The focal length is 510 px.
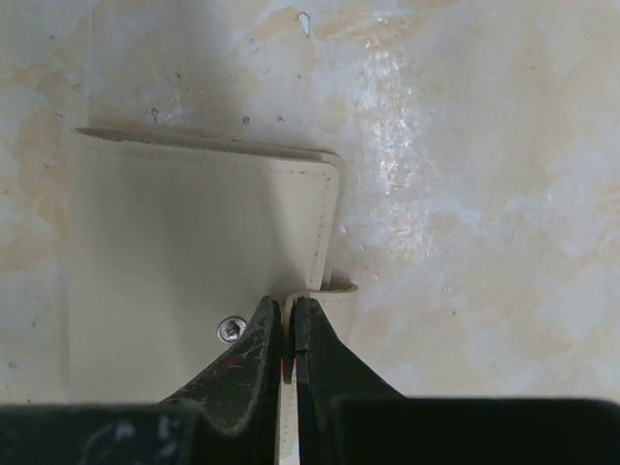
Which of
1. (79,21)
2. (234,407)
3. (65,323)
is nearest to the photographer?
(234,407)

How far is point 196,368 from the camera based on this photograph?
0.175 m

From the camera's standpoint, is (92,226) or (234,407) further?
(92,226)

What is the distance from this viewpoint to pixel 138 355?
6.71 inches

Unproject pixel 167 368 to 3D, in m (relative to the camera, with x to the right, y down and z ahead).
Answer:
(-0.049, 0.046, 0.173)

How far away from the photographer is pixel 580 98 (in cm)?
15.8

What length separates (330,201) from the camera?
157 millimetres

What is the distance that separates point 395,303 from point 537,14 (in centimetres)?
9.9

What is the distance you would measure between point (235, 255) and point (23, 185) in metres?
0.066

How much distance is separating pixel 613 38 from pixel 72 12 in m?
0.156

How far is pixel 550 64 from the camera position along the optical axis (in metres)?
0.154

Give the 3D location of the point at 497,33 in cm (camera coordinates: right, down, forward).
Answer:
(5.5, -5.8, 14.9)

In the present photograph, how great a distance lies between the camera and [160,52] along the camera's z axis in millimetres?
142

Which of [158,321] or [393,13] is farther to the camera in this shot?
[158,321]

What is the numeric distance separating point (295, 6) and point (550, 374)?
6.24 inches

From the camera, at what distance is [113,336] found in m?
0.168

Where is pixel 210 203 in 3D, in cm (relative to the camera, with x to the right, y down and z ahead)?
(-3.0, -0.9, 15.6)

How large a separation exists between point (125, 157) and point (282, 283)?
62mm

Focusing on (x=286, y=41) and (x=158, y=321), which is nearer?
(x=286, y=41)

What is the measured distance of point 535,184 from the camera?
0.166 meters

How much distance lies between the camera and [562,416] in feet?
0.109

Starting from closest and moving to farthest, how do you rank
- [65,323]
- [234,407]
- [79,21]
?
[234,407]
[79,21]
[65,323]
